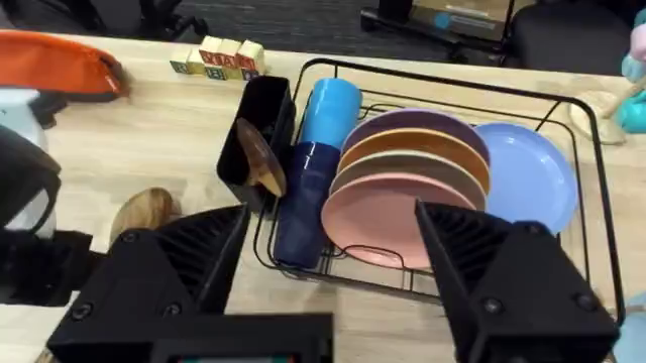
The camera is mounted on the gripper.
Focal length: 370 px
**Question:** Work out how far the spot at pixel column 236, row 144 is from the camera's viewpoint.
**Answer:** It's about 444 millimeters away.

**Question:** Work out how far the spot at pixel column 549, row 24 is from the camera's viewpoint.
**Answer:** It's about 1255 millimeters away.

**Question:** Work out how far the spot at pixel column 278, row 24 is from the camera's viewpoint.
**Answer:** It's about 1881 millimeters away.

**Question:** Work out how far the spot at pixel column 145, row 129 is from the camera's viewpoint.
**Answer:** It's about 579 millimeters away.

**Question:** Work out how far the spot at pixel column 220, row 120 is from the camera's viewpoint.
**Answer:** It's about 588 millimeters away.

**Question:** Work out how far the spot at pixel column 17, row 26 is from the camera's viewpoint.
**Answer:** It's about 1687 millimeters away.

